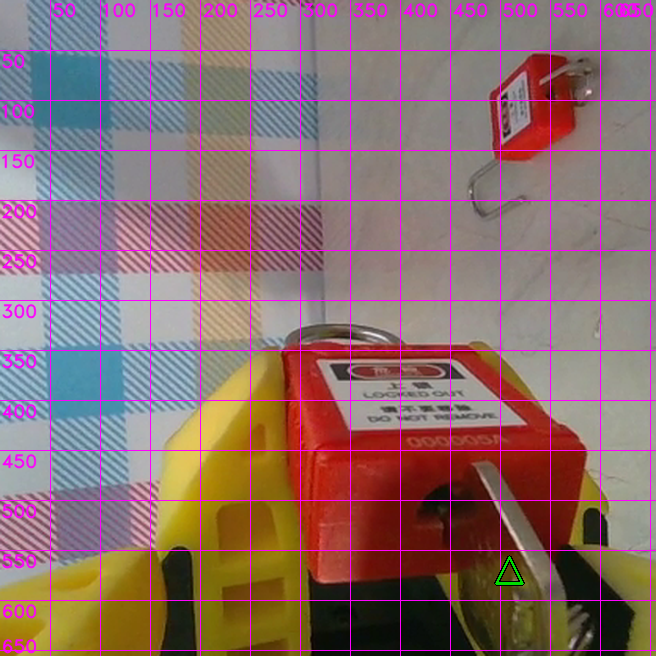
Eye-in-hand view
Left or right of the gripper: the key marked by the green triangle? right
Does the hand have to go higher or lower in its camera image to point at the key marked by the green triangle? up
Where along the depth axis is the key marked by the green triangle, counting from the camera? 2.7 inches
